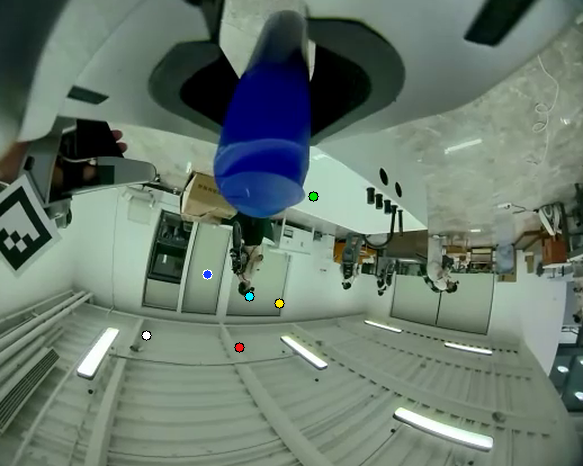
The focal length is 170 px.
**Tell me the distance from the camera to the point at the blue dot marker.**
362 cm

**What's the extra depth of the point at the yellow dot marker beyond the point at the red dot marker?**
162 cm

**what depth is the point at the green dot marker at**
114 cm

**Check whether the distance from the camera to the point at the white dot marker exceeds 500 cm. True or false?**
false

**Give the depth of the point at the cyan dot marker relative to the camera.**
416 cm

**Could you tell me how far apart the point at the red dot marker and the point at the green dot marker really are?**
342 cm

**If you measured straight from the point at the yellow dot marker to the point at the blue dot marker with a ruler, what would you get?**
217 cm

